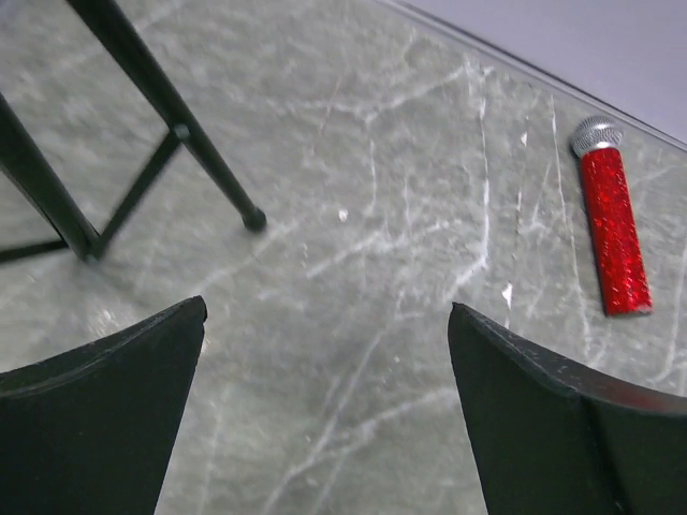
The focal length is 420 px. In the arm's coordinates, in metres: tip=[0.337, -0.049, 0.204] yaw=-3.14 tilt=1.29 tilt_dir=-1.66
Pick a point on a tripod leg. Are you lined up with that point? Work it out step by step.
Tripod leg: pixel (103, 16)
Spot straight below the gripper: (257, 375)
Gap right in the picture: about -0.085 m
Gap up in the picture: about 0.083 m
Picture right, in the arm's axes = (cos(yaw), sin(yaw)) = (cos(-3.14), sin(-3.14)) = (-1.000, -0.002)
Picture up, in the arm's axes = (-sin(yaw), cos(yaw)) = (0.002, -1.000)
Move = gap right * picture right + gap up * picture up = -0.085 * (-1.000, -0.002) + 0.083 * (0.002, -1.000) = (0.085, -0.083) m
Goal = tip + move = (0.337, -0.049) + (0.085, -0.083) = (0.422, -0.132) m
Distance to move = sqrt(0.085^2 + (-0.083)^2) = 0.119 m
Lined up (within 0.02 m)? 0.119 >= 0.02, so no
